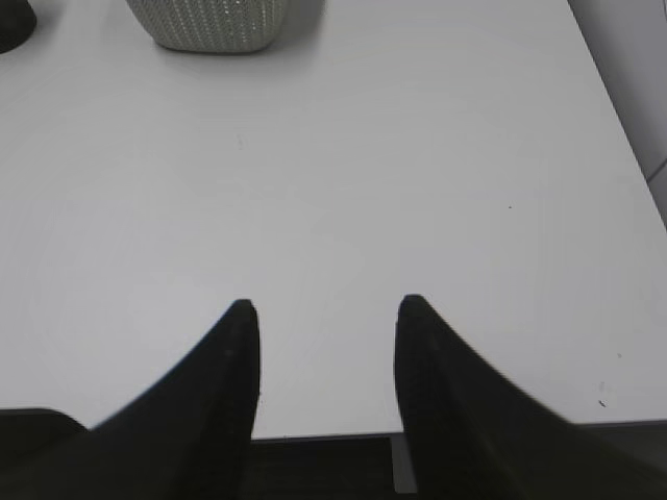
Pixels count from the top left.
I need to know which is nearer the camera, the surface at (414, 359) or the surface at (652, 239).
Of the surface at (414, 359) and the surface at (652, 239), the lower depth value goes to the surface at (414, 359).
I need to know which is nearer the camera, the surface at (253, 103) or the surface at (521, 367).
Of the surface at (253, 103) and the surface at (521, 367), the lower depth value goes to the surface at (521, 367).
I need to know which is nearer the camera, the surface at (74, 289) or the surface at (156, 441).
Of the surface at (74, 289) and the surface at (156, 441), the lower depth value goes to the surface at (156, 441).
Is the camera more than 46 cm away from the surface at (649, 298)? Write 1 for yes and 0 for no.
0
what is distance between the surface at (652, 239) and the surface at (521, 367)
Measured point to point, the surface at (652, 239) and the surface at (521, 367) are 14.8 cm apart.
